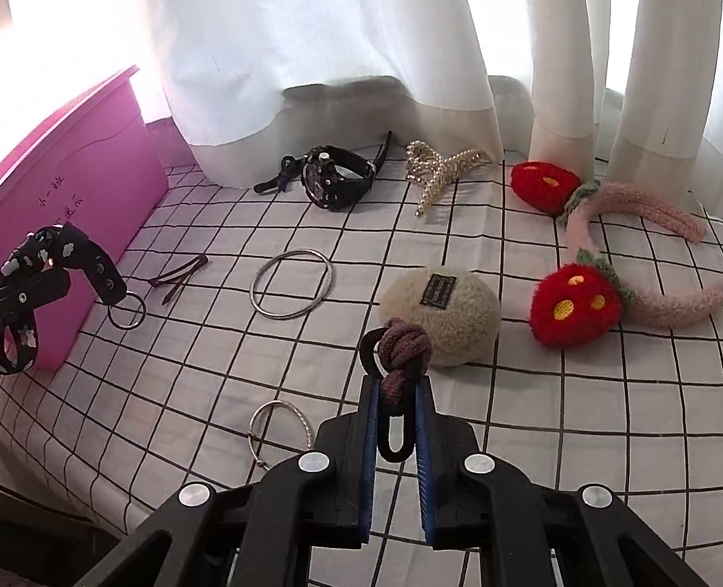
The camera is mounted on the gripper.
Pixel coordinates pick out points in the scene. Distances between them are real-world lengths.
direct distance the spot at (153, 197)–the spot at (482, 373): 459 millimetres.
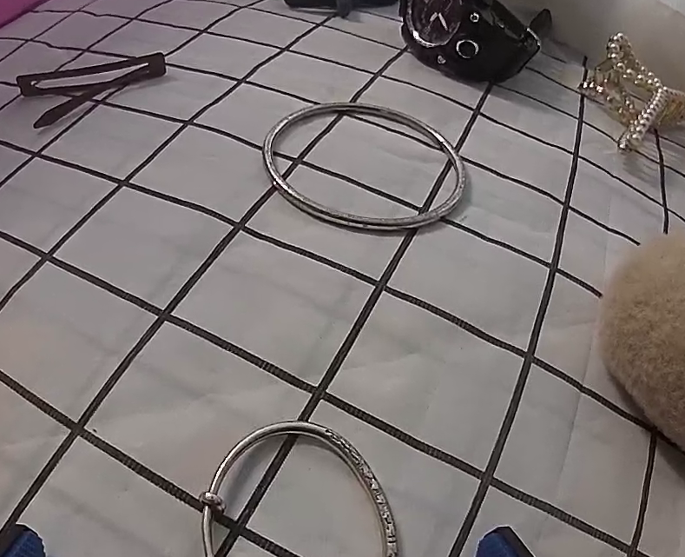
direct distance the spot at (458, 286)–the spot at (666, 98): 186 millimetres.
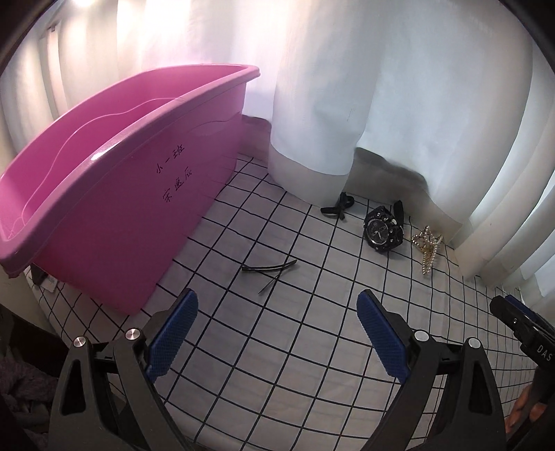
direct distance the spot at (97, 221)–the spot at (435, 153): 419 millimetres.
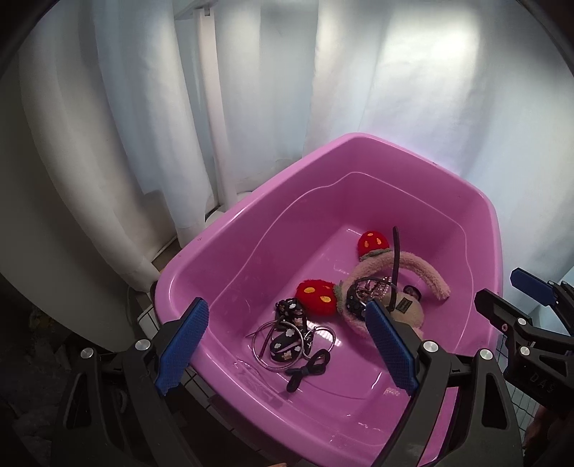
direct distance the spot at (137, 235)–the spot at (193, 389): 273 millimetres.
